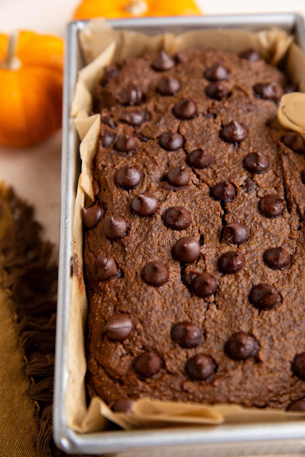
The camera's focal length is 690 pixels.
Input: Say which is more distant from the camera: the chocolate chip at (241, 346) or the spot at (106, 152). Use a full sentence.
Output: Between the chocolate chip at (241, 346) and the spot at (106, 152), the greater distance from the camera belongs to the spot at (106, 152).
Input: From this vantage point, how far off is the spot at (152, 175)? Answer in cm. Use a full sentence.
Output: Seen from the camera, the spot at (152, 175) lies at a depth of 26.0 cm.
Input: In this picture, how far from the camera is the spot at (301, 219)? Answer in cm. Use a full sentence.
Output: From the lens, the spot at (301, 219) is about 25.3 cm away.
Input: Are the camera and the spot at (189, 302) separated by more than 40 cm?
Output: No.
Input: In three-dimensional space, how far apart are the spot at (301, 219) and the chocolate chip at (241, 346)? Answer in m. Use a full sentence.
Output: The direct distance between the spot at (301, 219) and the chocolate chip at (241, 346) works out to 0.056 m.
